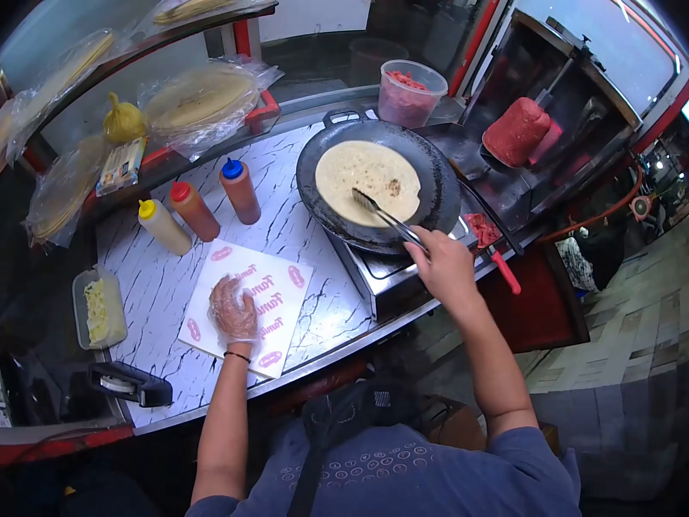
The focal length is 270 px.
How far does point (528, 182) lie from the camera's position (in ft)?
2.24

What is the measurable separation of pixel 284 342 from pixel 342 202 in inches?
12.01

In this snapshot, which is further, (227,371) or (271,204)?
(271,204)

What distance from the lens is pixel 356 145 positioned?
54.1 centimetres

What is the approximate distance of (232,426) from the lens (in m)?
0.36

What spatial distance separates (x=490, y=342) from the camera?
1.074 ft

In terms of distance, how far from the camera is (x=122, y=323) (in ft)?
1.50

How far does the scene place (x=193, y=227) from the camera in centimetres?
50.3

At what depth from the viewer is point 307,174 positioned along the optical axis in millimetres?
483

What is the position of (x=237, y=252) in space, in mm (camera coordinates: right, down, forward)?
(-246, -16, 575)

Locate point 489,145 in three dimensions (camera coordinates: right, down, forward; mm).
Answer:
(377, -296, 569)

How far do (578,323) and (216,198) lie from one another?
4.122 feet

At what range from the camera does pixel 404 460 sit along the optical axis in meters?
0.24

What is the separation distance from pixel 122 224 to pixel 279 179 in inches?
19.58

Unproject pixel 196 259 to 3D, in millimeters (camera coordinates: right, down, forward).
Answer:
(-357, 0, 568)

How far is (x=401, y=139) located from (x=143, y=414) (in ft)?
2.96

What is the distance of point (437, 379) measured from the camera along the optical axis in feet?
5.00

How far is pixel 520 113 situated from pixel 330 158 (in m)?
0.47

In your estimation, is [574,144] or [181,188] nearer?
[181,188]

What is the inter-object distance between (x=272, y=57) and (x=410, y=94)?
491 millimetres

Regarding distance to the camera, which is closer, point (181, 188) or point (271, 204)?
point (181, 188)
